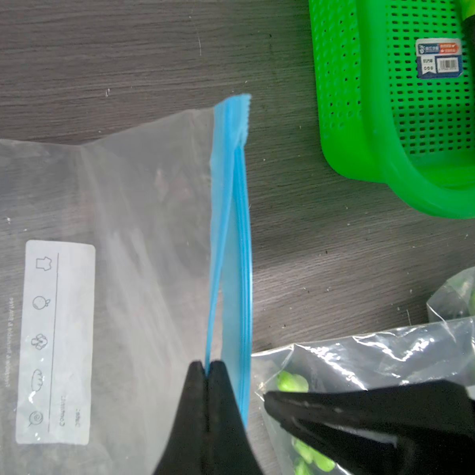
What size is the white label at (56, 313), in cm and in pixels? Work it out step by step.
Actual span ≈ 13.7 cm
Edges: (52, 442), (59, 241)
Apparent span = √((59 − 52)² + (442 − 241)²) = 201 px
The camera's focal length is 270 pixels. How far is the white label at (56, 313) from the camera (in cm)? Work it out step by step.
Depth = focal length × actual span / apparent span = 270 × 13.7 / 201 = 18.4 cm
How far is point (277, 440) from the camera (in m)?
0.21
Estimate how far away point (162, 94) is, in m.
0.20
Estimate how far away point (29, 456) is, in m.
0.19
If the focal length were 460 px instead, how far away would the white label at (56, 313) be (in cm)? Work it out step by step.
Depth = focal length × actual span / apparent span = 460 × 13.7 / 201 = 31.4 cm
